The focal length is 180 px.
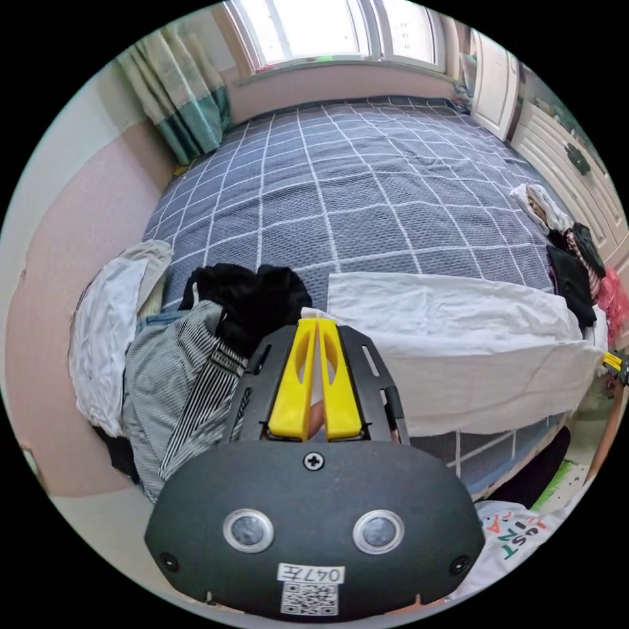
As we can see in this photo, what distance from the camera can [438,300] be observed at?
0.34 meters

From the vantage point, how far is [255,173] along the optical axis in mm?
556

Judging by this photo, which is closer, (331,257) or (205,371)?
(205,371)

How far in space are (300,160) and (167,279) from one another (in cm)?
62.9

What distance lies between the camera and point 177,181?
2.361ft

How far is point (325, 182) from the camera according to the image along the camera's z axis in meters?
0.47

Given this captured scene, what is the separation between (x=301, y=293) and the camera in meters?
0.35

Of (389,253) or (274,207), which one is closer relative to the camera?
(389,253)

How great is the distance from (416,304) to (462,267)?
0.17m

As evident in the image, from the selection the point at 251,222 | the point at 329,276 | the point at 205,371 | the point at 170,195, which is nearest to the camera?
the point at 205,371

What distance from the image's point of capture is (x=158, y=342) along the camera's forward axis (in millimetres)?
300

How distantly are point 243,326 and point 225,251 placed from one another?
27.3 centimetres

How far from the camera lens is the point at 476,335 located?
308mm

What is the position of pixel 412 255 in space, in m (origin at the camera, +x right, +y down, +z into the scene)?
(0.220, -0.145, 0.376)

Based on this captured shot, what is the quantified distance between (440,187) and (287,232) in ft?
1.72

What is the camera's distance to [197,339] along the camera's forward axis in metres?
0.27

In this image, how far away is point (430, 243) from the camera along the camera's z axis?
378 mm

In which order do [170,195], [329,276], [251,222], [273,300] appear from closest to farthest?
1. [273,300]
2. [329,276]
3. [251,222]
4. [170,195]

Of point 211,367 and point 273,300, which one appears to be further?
point 273,300

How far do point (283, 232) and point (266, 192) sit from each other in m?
0.21

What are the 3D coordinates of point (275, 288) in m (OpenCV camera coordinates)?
(-0.072, -0.054, 0.317)

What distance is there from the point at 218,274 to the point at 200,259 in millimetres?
190

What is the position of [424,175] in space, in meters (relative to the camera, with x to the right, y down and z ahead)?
(0.367, -0.484, 0.446)
